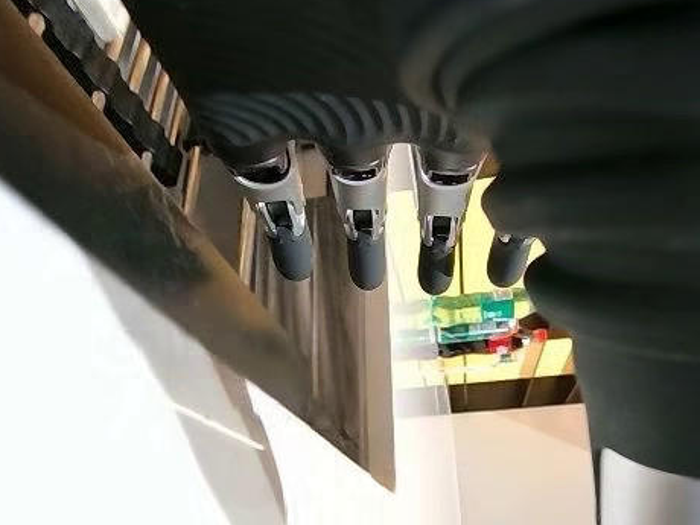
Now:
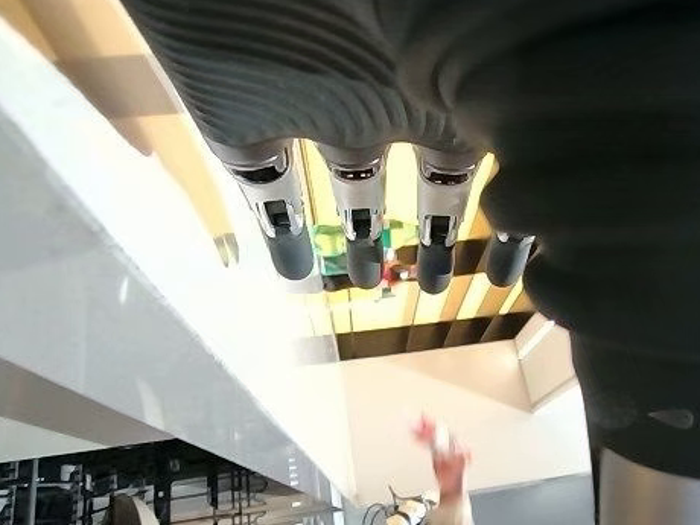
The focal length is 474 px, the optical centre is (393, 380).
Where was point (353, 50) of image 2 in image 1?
on the gripper
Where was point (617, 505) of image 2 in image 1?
on the gripper
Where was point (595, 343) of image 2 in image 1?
on the gripper
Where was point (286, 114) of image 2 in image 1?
on the gripper
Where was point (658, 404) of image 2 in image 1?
on the gripper
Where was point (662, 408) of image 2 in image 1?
on the gripper
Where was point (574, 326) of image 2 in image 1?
on the gripper
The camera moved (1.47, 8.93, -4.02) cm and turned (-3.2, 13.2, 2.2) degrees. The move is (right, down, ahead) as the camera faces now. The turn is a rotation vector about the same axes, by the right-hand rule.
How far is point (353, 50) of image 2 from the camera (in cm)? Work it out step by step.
In image 1: it moves with the camera, so can't triangulate
Depth ≈ 6.4 cm
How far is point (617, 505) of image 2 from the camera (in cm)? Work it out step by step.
In image 1: it moves with the camera, so can't triangulate
Depth ≈ 8.5 cm
